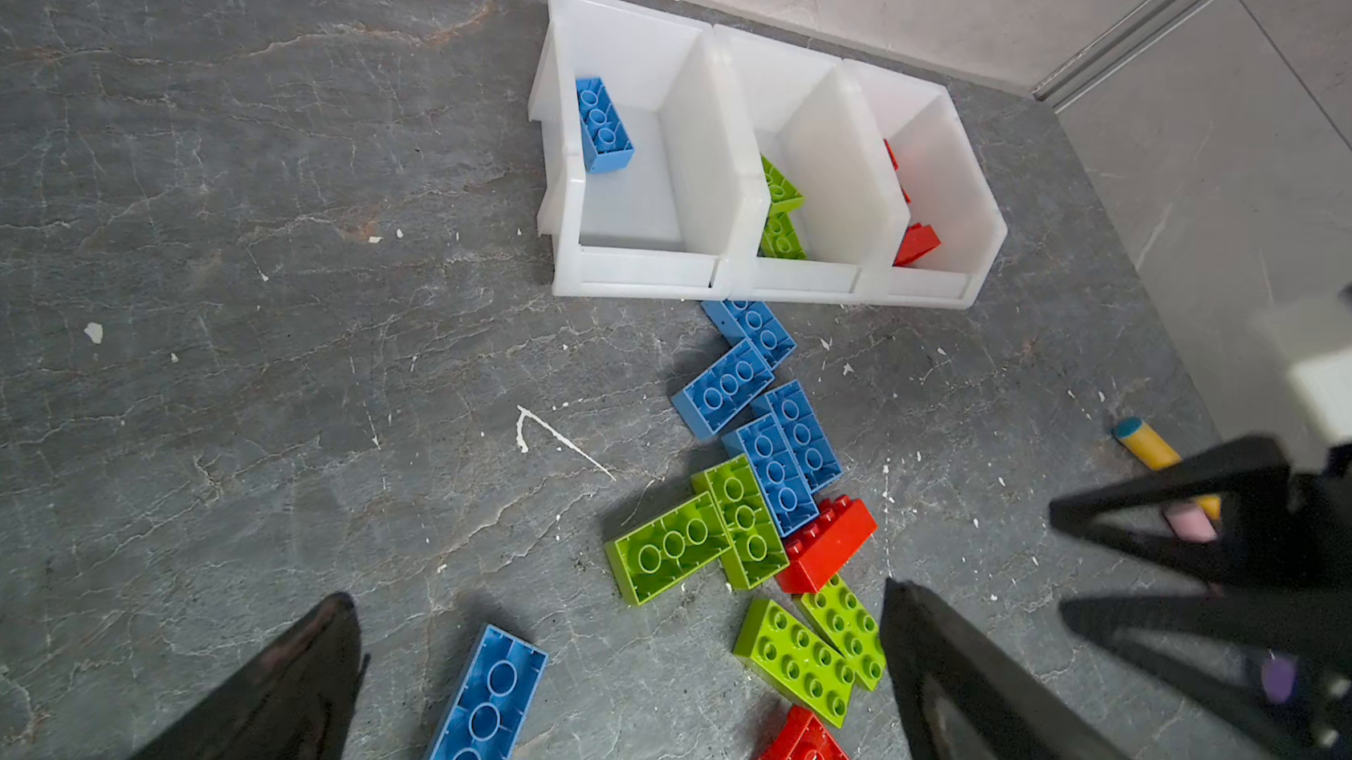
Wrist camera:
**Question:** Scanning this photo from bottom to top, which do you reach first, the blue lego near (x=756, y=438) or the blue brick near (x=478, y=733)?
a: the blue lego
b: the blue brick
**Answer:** b

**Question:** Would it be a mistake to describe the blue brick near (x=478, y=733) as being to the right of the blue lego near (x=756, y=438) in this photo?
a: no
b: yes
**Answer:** b

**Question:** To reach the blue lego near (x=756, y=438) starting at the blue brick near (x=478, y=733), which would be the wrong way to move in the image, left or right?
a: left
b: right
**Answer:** a

